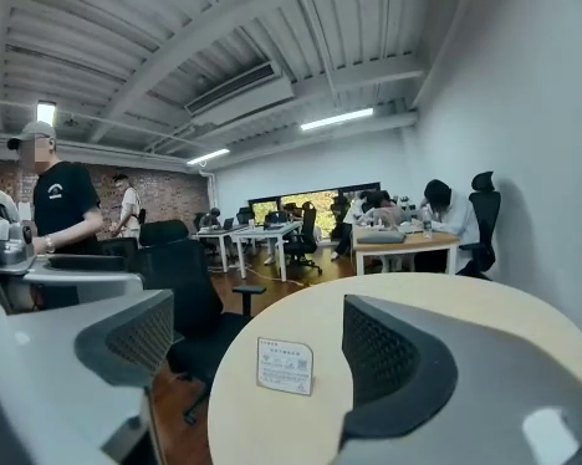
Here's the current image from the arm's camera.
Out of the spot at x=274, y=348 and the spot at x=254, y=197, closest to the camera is the spot at x=274, y=348.
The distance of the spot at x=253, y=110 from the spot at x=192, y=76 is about 3 ft.
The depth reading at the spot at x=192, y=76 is 5 ft.
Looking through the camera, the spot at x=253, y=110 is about 8 ft away.
